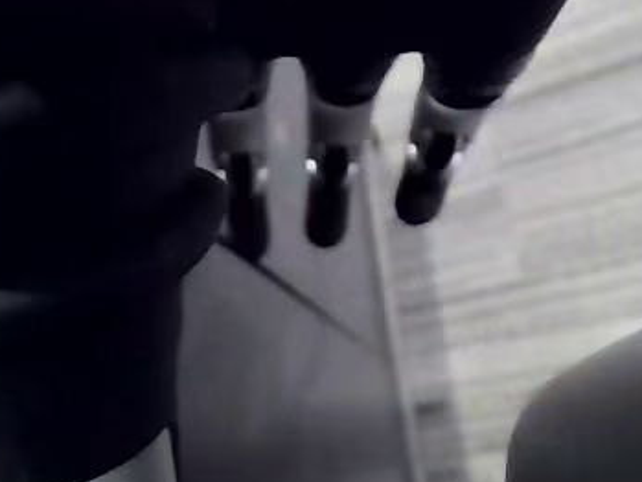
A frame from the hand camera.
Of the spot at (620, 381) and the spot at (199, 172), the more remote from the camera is the spot at (620, 381).
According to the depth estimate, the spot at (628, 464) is 0.176 m from the camera.
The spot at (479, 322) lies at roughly 0.584 m from the camera.
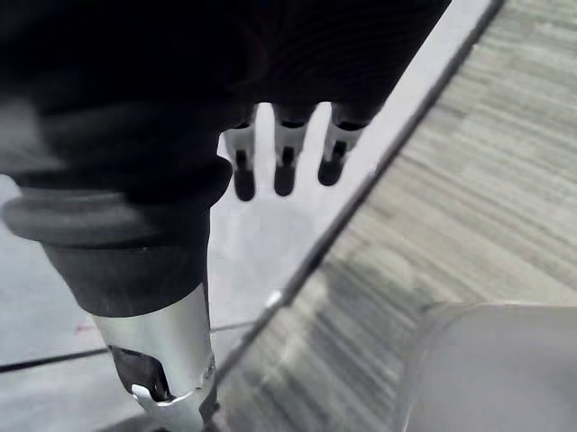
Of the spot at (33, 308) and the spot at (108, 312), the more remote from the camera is the spot at (33, 308).
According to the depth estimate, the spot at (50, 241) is 0.058 m from the camera.
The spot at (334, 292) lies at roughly 0.587 m from the camera.
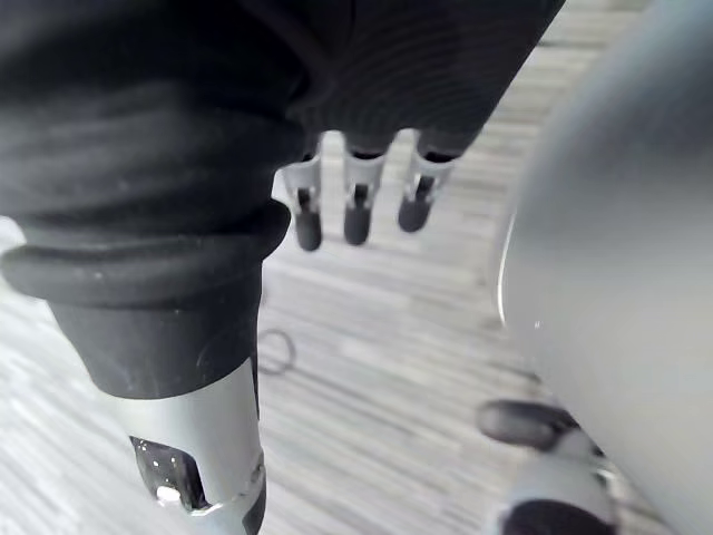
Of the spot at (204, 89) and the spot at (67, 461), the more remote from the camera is the spot at (67, 461).
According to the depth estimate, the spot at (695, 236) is 0.112 m from the camera.
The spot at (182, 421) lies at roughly 0.066 m from the camera.
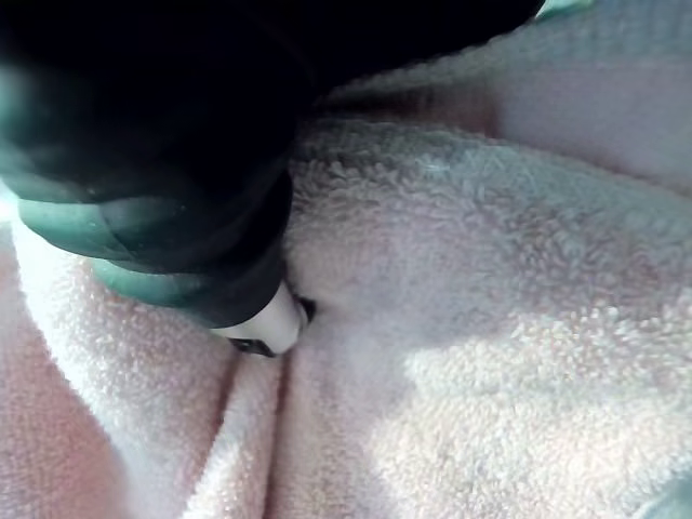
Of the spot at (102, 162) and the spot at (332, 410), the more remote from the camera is the spot at (332, 410).
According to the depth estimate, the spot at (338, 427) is 0.096 m from the camera.
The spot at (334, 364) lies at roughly 0.095 m from the camera.
